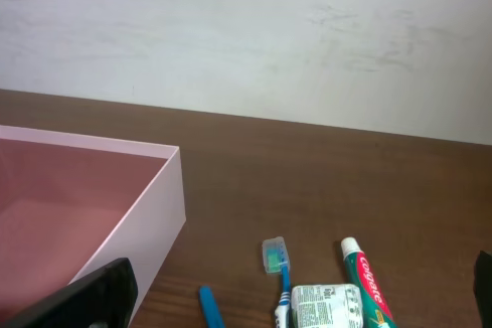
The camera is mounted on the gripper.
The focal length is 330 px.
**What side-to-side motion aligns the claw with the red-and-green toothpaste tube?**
0.059m right

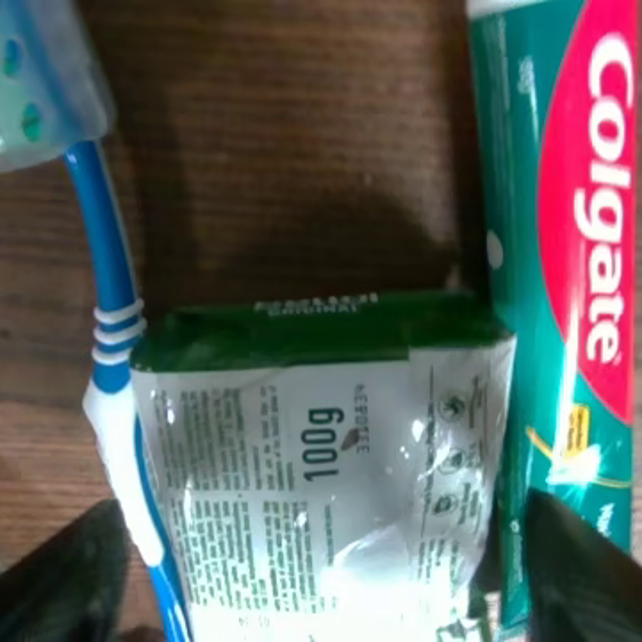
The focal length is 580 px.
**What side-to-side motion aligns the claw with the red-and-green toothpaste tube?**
0.033m right

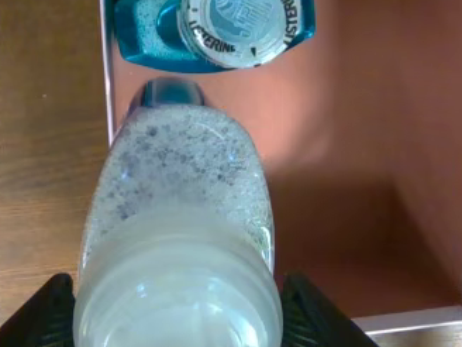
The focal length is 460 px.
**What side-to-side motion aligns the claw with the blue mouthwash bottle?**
0.010m right

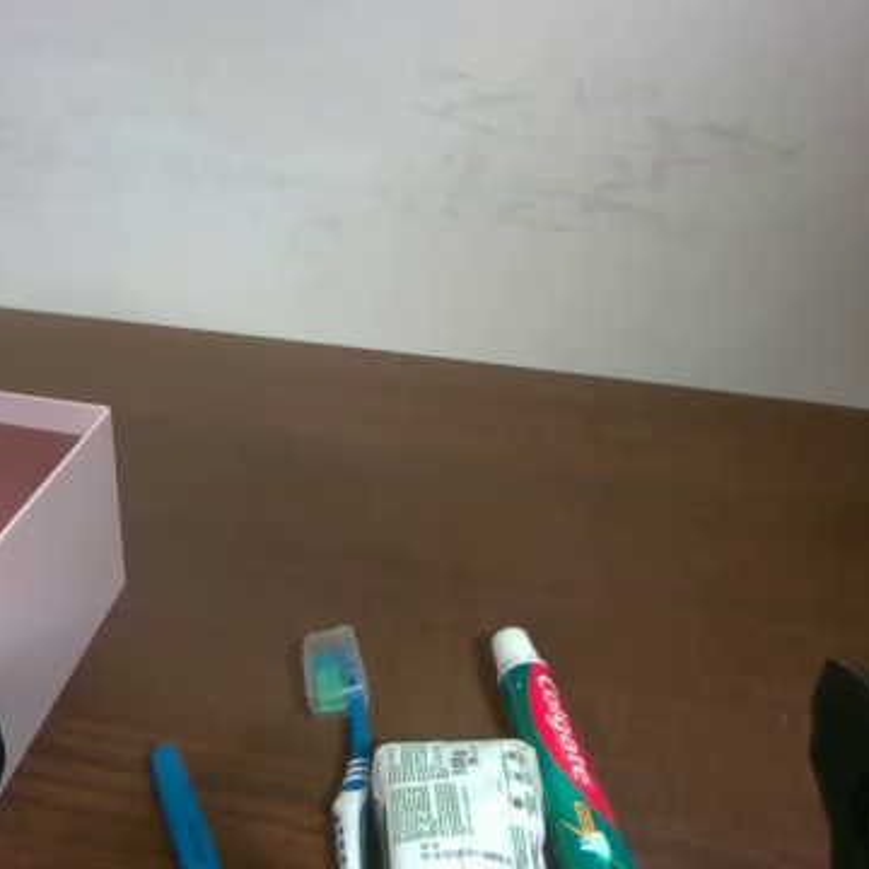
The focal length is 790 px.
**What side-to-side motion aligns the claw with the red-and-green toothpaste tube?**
0.068m right

